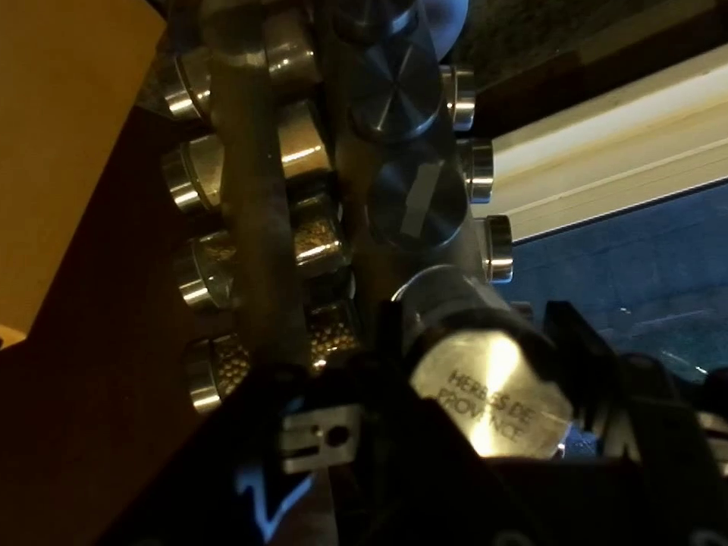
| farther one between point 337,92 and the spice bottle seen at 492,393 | Point 337,92. |
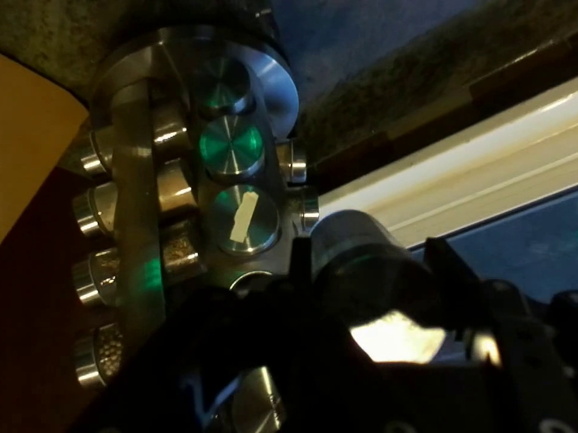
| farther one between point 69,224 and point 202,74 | Point 69,224. |
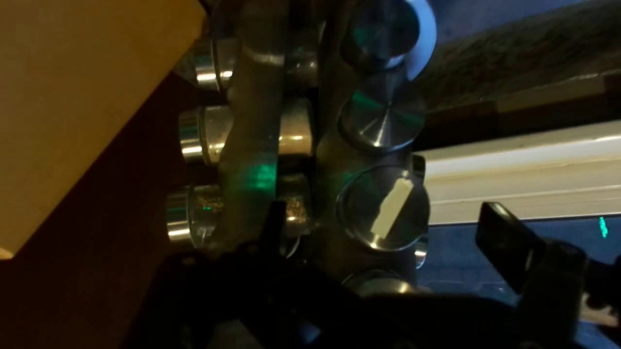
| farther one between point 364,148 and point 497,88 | Point 497,88. |
